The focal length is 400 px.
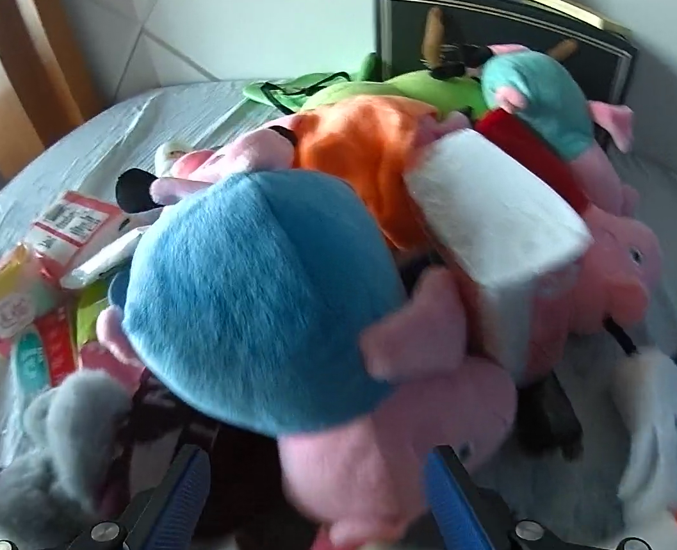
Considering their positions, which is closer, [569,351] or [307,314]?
[307,314]

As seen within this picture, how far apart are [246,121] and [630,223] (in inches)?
17.40

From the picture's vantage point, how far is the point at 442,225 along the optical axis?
15.6 centimetres

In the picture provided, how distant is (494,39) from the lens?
12.78 inches

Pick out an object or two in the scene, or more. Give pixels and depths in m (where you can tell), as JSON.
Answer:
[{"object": "white block", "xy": [499, 218], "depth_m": 0.146}, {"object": "black box", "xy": [505, 39]}, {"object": "orange plush", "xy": [358, 148], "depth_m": 0.194}, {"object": "blue-and-pink plush", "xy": [275, 321], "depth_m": 0.120}, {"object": "white plush", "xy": [659, 436]}]

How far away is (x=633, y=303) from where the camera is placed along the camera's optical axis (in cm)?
20.6

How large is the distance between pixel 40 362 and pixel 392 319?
0.287 metres

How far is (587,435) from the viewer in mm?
205

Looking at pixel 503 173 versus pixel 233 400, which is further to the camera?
pixel 503 173

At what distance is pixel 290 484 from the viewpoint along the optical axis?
0.153m

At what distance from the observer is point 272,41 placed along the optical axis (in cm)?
54.1

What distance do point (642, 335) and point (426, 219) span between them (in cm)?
23.5

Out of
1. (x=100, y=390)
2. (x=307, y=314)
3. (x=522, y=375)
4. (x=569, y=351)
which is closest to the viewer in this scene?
(x=307, y=314)

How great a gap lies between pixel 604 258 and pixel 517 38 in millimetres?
243

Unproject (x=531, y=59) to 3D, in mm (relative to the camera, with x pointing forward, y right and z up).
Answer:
(266, 159, 188)

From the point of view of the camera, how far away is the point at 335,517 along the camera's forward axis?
0.145 meters

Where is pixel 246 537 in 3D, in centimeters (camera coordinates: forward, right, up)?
(16.0, -4.5, -12.8)

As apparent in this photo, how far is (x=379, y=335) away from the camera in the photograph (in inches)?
5.10
